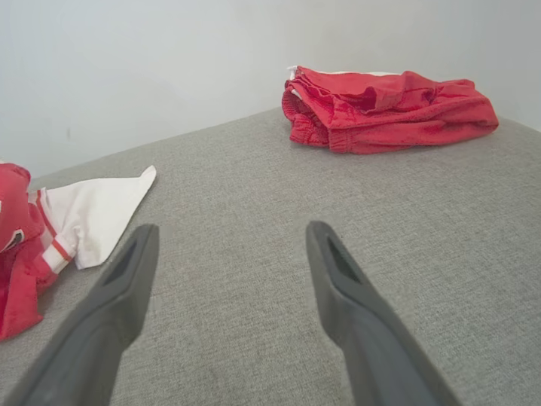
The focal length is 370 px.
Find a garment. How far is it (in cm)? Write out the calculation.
Position in the image: (363, 114)
Opposite edges: (282, 107), (497, 118)
Apparent span = sqrt((497 - 282)^2 + (118 - 107)^2) = 215 px
Actual span: about 18.8 cm
Distance from the camera = focal length * actual span / apparent span = 370 * 18.8 / 215 = 32.4 cm
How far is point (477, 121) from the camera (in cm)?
30.9
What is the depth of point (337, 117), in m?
0.295
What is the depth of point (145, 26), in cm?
54.6
